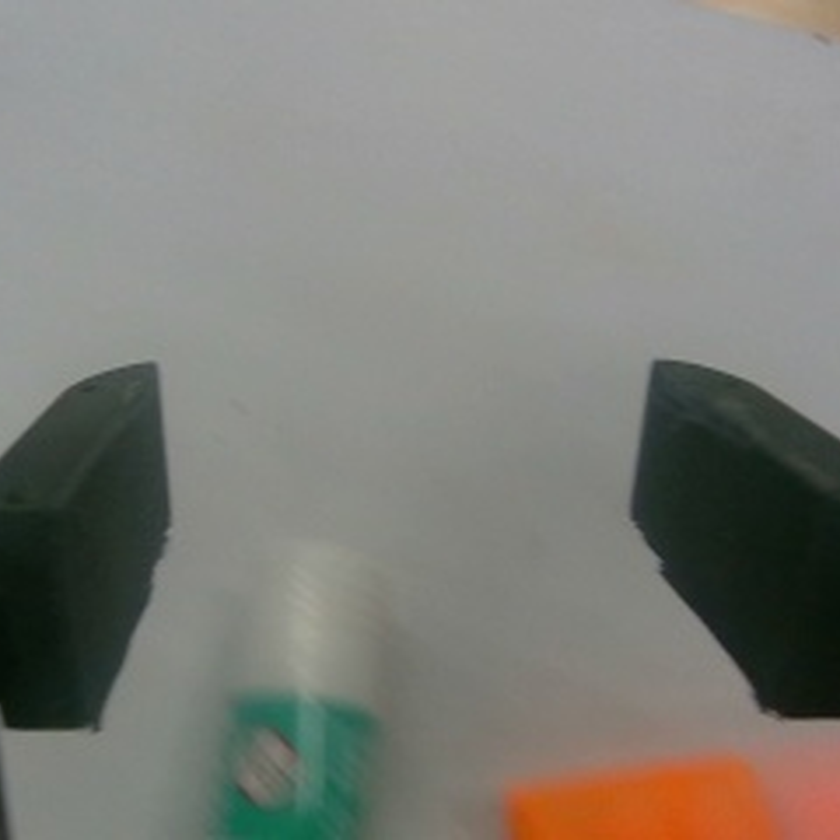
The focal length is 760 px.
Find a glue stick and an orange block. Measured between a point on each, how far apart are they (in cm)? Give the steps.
Glue stick: pixel (306, 687), depth ~ 11.9 cm
Orange block: pixel (691, 799), depth ~ 12.2 cm
Offset in the image plane ~ 6.5 cm
Depth offset = 12.2 - 11.9 = 0.3 cm
Total distance = sqrt(offset in the image plane**2 + depth offset**2) = sqrt(6.5**2 + 0.3**2) = 6.5 cm
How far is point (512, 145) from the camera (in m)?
0.23
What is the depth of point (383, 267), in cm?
20.2
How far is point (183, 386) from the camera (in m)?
0.18
